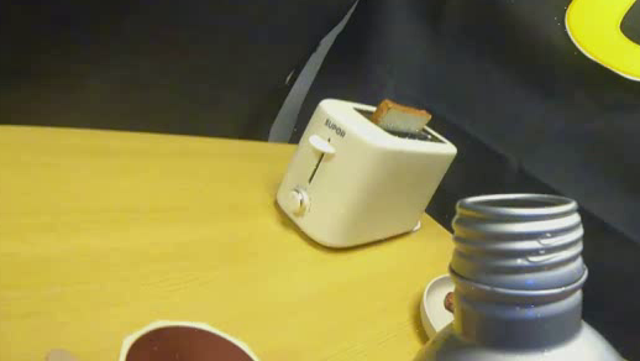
[INFO] range to the white toaster @ [363, 174]: 45 cm
[INFO] depth to the spot at [514, 68]: 67 cm
[INFO] nearer to lens (the spot at [374, 307] / the spot at [263, 171]): the spot at [374, 307]
[INFO] the spot at [433, 94] depth estimate: 79 cm
[INFO] the spot at [624, 59] observed depth: 52 cm
[INFO] distance between the spot at [433, 94] and the white toaster @ [363, 174]: 43 cm
[INFO] the spot at [534, 323] z-depth: 7 cm
[INFO] estimated depth of the spot at [603, 62]: 55 cm
